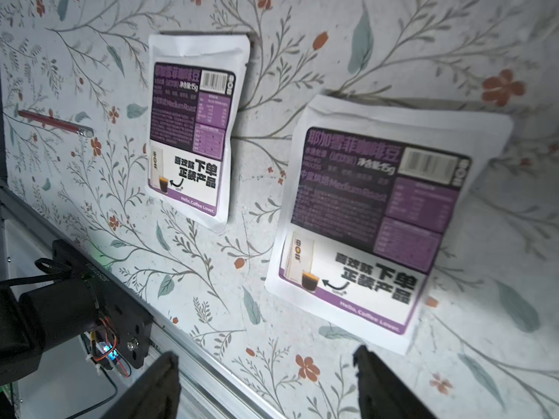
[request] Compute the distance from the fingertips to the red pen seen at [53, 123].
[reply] around 36.5 centimeters
